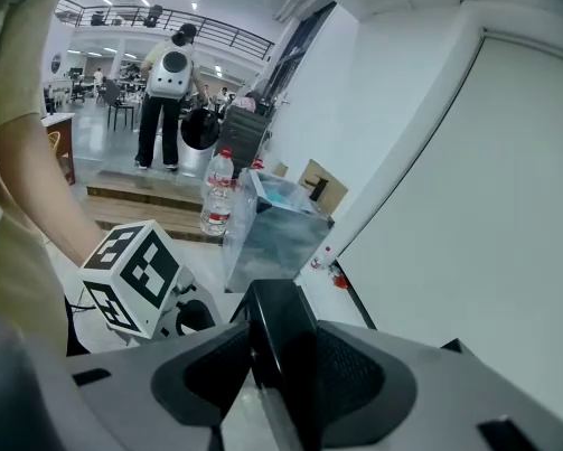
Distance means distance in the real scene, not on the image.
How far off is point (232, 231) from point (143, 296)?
1.183 meters

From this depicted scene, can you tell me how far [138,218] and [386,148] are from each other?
1907mm

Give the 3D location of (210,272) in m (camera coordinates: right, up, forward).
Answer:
(-0.583, -0.380, 1.302)

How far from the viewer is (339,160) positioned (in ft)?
3.798

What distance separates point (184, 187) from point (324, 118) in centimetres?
156.7

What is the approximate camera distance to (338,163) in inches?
45.70

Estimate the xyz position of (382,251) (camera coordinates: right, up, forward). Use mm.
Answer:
(636, -154, 966)

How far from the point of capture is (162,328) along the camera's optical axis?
14.4cm

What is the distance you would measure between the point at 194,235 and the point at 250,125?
54.55 inches

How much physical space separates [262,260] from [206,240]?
723 mm

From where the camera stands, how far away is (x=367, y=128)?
3.184 feet

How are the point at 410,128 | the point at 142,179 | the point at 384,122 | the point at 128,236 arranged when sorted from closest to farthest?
the point at 128,236 < the point at 410,128 < the point at 384,122 < the point at 142,179

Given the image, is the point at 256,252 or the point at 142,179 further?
the point at 142,179

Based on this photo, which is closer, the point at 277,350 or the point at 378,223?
the point at 277,350

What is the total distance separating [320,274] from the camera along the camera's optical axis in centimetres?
125.4

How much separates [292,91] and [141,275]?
296.7cm

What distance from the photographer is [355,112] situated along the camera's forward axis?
1.086m

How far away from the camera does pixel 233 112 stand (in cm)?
168.4

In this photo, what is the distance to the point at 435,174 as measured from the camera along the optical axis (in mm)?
736

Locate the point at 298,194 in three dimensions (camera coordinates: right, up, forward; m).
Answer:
(0.125, 0.237, 1.266)

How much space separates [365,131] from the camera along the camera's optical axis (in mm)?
983

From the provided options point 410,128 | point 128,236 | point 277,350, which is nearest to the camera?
point 277,350

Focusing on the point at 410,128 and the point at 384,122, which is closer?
the point at 410,128
